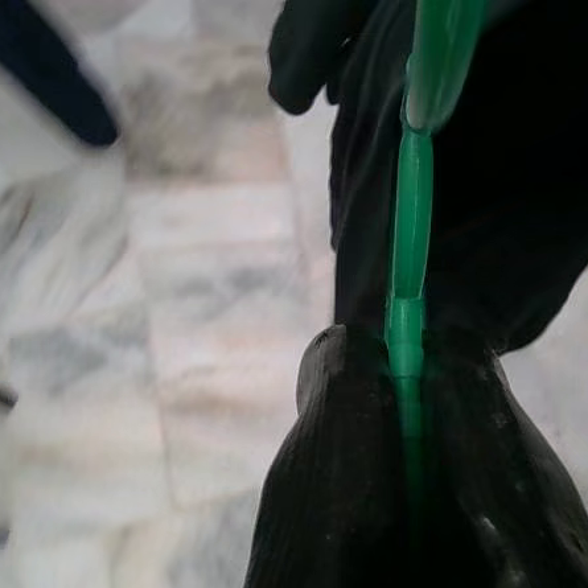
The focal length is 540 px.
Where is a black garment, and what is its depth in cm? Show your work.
Location: (73, 93)
Endpoints: (17, 78), (57, 34)
Size in the image = sqrt((57 - 17)^2 + (78 - 34)^2) = 59 px
Actual size: about 9.2 cm
Depth = focal length * actual size / size in the image = 540 * 9.2 / 59 = 84.2 cm
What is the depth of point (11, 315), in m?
0.939
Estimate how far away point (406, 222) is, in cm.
9.0
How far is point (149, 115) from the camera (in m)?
1.014
